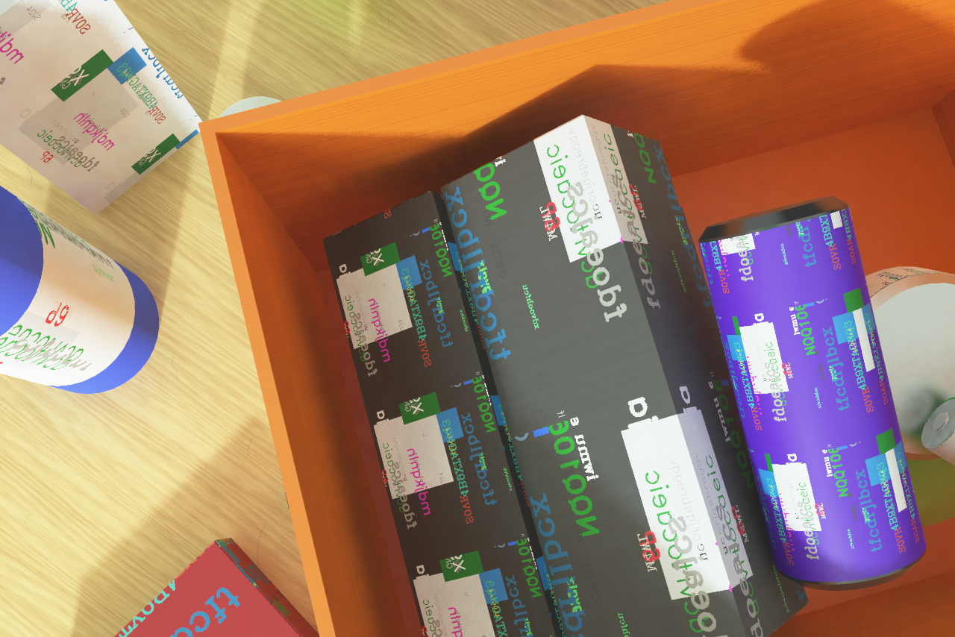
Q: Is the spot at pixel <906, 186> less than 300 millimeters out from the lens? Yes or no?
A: No
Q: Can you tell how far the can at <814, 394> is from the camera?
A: Approximately 334 millimeters
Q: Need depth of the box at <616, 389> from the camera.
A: Approximately 361 millimeters
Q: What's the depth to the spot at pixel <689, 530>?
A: Approximately 345 millimeters
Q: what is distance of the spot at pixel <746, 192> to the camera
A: Approximately 568 millimeters
